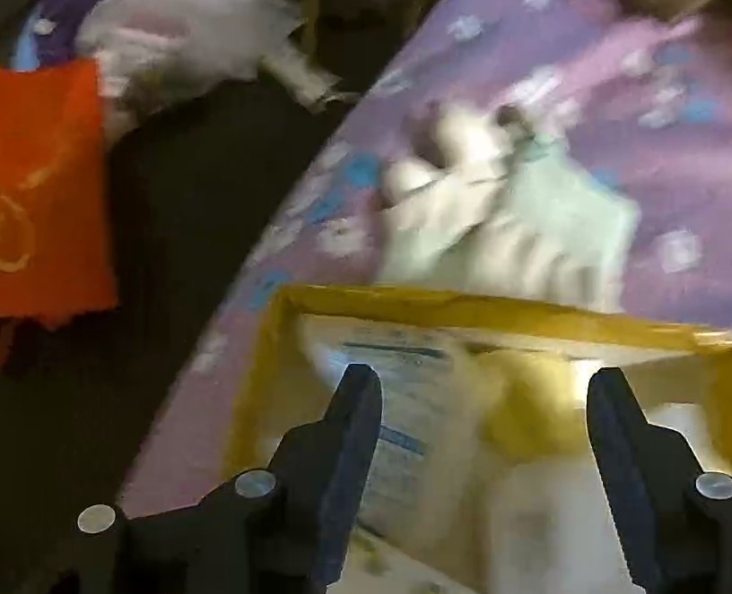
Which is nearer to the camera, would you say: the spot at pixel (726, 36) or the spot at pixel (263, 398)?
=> The spot at pixel (263, 398)
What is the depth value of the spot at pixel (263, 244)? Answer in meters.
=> About 0.270 m
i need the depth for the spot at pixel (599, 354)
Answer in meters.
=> About 0.193 m
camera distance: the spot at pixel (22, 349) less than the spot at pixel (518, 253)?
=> No
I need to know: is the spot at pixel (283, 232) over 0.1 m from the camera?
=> Yes
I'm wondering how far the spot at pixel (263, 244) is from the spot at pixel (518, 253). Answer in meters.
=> About 0.123 m
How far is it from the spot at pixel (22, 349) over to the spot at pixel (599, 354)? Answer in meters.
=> About 0.627 m
